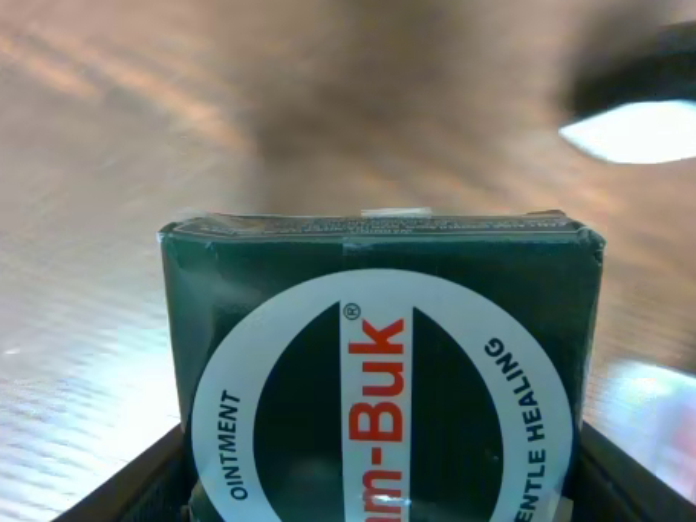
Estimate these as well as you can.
**Question:** What's the depth to the spot at pixel column 653, row 501?
[A] 5.9 centimeters [B] 11.7 centimeters [C] 8.3 centimeters [D] 16.4 centimeters
**Answer:** [A]

**Question:** Depth of the dark green box at column 378, row 306 from the viewer?
[A] 6.7 centimeters [B] 13.0 centimeters
**Answer:** [A]

**Question:** Tell me how far into the scene the spot at pixel column 511, row 450 sits, measured from the camera.
[A] 1.0 centimeters [B] 7.0 centimeters [C] 3.7 centimeters [D] 1.9 centimeters
**Answer:** [B]

